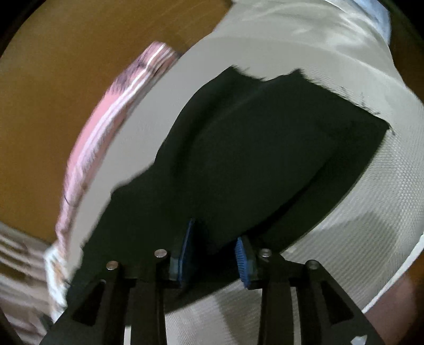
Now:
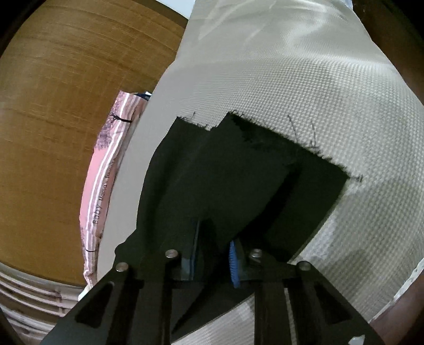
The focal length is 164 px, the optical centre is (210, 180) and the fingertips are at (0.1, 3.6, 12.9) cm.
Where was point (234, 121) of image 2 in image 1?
[296, 78]
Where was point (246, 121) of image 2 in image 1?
[307, 80]
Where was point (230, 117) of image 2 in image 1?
[294, 73]
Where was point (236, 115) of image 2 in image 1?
[300, 73]
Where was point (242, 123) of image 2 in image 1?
[304, 81]
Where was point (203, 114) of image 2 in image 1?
[257, 70]
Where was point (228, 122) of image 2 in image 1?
[290, 78]
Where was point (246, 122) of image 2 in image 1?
[307, 81]
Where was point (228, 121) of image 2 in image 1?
[291, 76]
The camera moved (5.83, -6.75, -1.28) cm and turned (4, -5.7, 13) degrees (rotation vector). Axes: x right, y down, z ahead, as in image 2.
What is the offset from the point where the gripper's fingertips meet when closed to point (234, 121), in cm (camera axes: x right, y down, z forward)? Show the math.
In image 1: (296, 78)
Lens distortion: too large to triangulate
Depth by eye: about 14.6 cm
Right of the camera: about 2.2 cm
Down from the camera: about -5.5 cm
From the fingertips = (right, down, depth) - fingertips = (2.2, -5.5, 14.6) - (0.1, 3.6, 12.9) = (2.1, -9.1, 1.7) cm
Between the fingers? no
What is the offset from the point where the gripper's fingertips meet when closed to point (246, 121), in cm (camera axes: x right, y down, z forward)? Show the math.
In image 1: (307, 80)
Lens distortion: too large to triangulate
Depth by eye: about 14.4 cm
Right of the camera: about 3.3 cm
Down from the camera: about -5.5 cm
From the fingertips = (right, down, depth) - fingertips = (3.3, -5.5, 14.4) - (0.1, 3.6, 12.9) = (3.2, -9.1, 1.5) cm
Between the fingers? no
